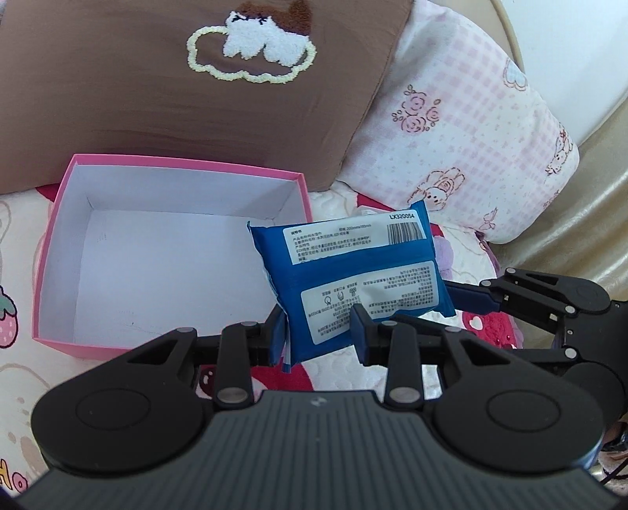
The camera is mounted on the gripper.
In terms of distance to the camera, between the spot at 295,28 and the spot at 397,254 the larger belongs to the spot at 295,28.
The range from the camera to the spot at 122,102 is 267 mm.
The nearer to the camera, of the spot at 532,317 and the spot at 199,123, is the spot at 532,317.
The real-world distance between the spot at 122,102 and the spot at 201,303 is approximately 269 mm.
In this image, the depth of the spot at 271,108 is roughly 339 mm.
The spot at 201,303 is at a depth of 334 mm.
